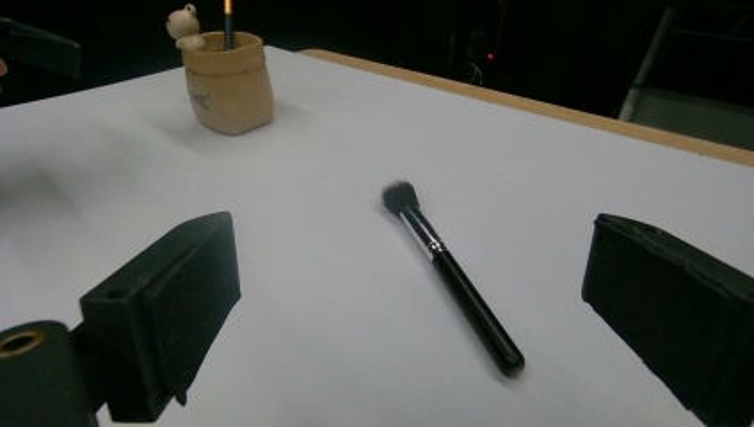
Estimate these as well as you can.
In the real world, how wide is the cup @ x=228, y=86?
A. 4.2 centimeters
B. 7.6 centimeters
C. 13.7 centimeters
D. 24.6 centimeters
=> B. 7.6 centimeters
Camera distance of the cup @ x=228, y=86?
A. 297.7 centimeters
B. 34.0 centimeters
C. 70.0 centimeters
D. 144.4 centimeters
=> B. 34.0 centimeters
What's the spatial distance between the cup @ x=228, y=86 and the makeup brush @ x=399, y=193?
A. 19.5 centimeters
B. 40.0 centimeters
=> A. 19.5 centimeters
